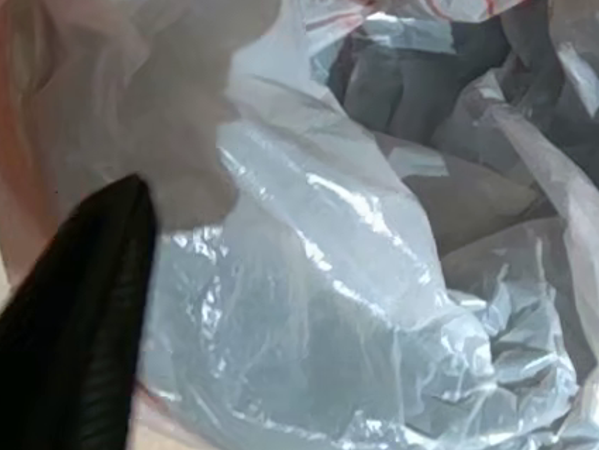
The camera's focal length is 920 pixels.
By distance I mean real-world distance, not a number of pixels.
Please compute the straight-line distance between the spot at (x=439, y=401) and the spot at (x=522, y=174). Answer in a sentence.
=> Taking depth into account, the spot at (x=439, y=401) and the spot at (x=522, y=174) are 0.093 m apart.
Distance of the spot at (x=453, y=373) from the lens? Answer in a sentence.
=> The photo places the spot at (x=453, y=373) at a depth of 0.295 m.
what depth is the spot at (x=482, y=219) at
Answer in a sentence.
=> From where the picture was taken, the spot at (x=482, y=219) is about 0.330 m away.
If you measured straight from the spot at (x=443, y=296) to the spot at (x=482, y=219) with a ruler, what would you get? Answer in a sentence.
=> Going straight from the spot at (x=443, y=296) to the spot at (x=482, y=219) covers 0.052 m.
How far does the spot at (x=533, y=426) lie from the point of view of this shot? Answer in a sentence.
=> The camera is separated from the spot at (x=533, y=426) by 0.297 m.
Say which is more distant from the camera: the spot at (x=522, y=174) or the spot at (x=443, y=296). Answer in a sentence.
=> Comparing the spot at (x=522, y=174) with the spot at (x=443, y=296), the object at greater depth is the spot at (x=522, y=174).
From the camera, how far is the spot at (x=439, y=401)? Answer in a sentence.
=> In this image, the depth of the spot at (x=439, y=401) is roughly 0.294 m.
